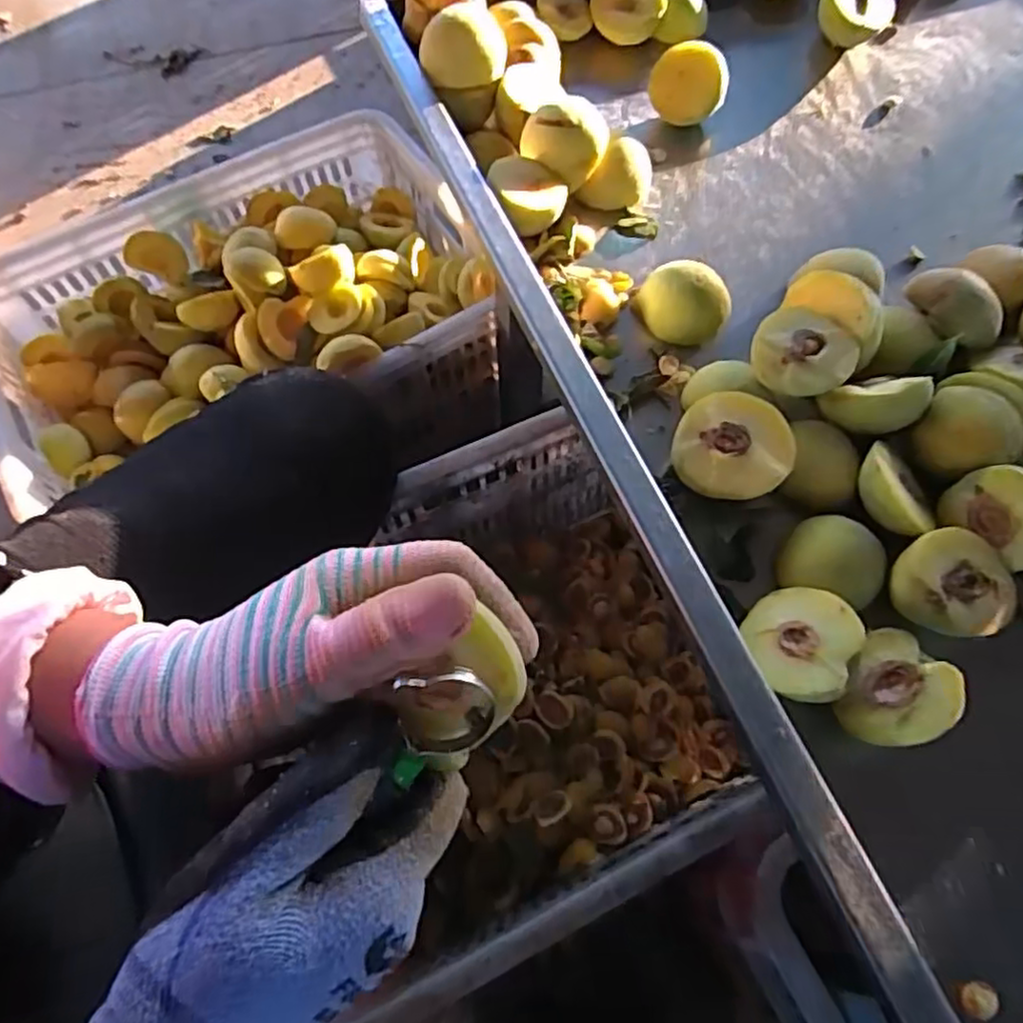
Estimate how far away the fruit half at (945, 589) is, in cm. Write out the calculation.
Edge pixels: (888, 585), (1016, 585)
Actual size ≈ 7.3 cm
Apparent size = 1016 − 888 = 128 px
Focal length ≈ 670 px
Depth = focal length × actual size ÷ apparent size = 670 × 7.3 ÷ 128 = 38.2 cm
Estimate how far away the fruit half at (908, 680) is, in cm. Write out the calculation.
Edge pixels: (832, 705), (966, 705)
Actual size ≈ 7.1 cm
Apparent size = 966 − 832 = 134 px
Depth = focal length × actual size ÷ apparent size = 670 × 7.1 ÷ 134 = 35.5 cm
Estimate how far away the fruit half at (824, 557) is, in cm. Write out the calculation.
Edge pixels: (782, 546), (885, 578)
Actual size ≈ 6.3 cm
Apparent size = √((885 − 782)² + (578 − 546)²) = 108 px
Depth = focal length × actual size ÷ apparent size = 670 × 6.3 ÷ 108 = 39.1 cm
